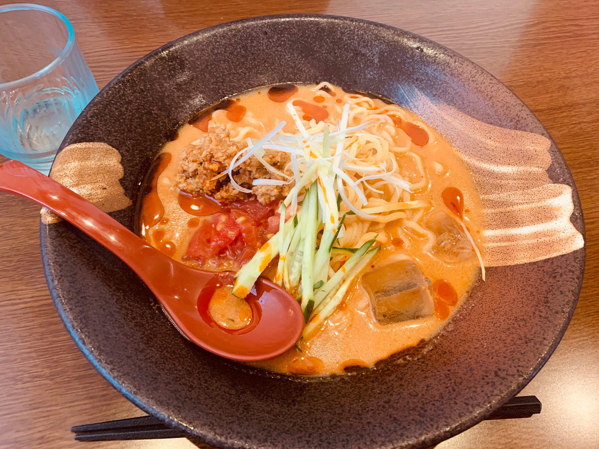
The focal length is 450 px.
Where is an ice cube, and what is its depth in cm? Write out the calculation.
Location: (399, 292)
Opposite edges: (362, 280), (433, 303)
Size in the image = sqrt((433 - 362)^2 + (303 - 280)^2) = 75 px
Actual size: about 3.7 cm
Depth = focal length * actual size / size in the image = 450 * 3.7 / 75 = 22.2 cm
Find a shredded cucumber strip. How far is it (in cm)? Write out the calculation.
Location: (308, 251)
Opposite edges: (306, 321), (314, 182)
Size in the image = sqrt((314 - 306)^2 + (321 - 182)^2) = 139 px
Actual size: about 7.0 cm
Depth = focal length * actual size / size in the image = 450 * 7.0 / 139 = 22.7 cm
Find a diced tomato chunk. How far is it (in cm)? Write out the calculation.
Location: (235, 233)
Opposite edges: (188, 255), (278, 206)
Size in the image = sqrt((278 - 188)^2 + (255 - 206)^2) = 102 px
Actual size: about 5.5 cm
Depth = focal length * actual size / size in the image = 450 * 5.5 / 102 = 24.3 cm
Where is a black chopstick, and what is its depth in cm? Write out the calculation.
Location: (164, 432)
Opposite edges: (74, 432), (538, 406)
Size in the image = sqrt((538 - 74)^2 + (432 - 406)^2) = 465 px
Actual size: about 21.1 cm
Depth = focal length * actual size / size in the image = 450 * 21.1 / 465 = 20.4 cm
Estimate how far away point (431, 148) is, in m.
0.292
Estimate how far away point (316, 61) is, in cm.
31.0
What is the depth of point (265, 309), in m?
0.222
